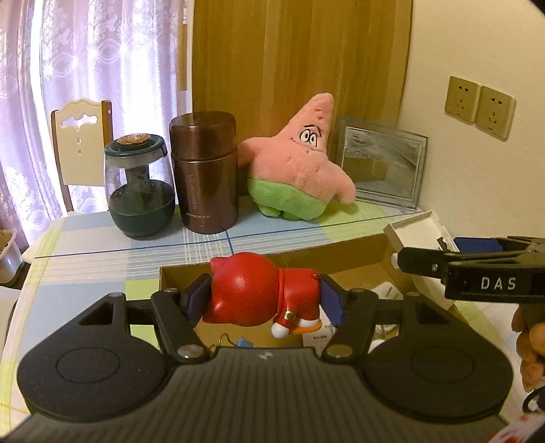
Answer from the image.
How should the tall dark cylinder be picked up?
Grip around its sides and keep it upright.
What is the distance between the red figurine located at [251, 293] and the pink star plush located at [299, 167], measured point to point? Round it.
Roughly 31 centimetres.
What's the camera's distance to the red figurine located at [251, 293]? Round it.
Roughly 13 centimetres.
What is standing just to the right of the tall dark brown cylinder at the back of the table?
It is a pink star-shaped character figure.
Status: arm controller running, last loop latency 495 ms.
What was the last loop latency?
495 ms
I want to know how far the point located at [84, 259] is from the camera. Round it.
Close to 35 centimetres.
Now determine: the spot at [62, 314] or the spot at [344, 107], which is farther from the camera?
It would be the spot at [344, 107].
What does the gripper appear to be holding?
It appears to be holding a shiny red object between its black fingers.
